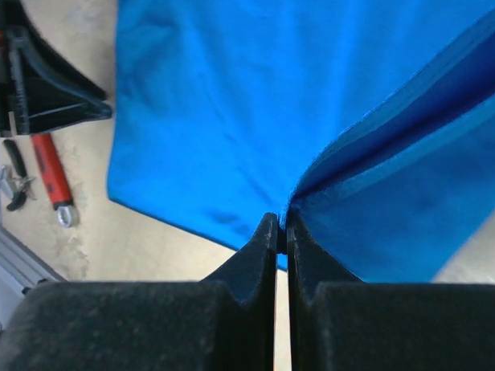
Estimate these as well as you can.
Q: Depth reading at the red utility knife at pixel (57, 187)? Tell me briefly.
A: The camera is 443 mm from the red utility knife at pixel (57, 187).
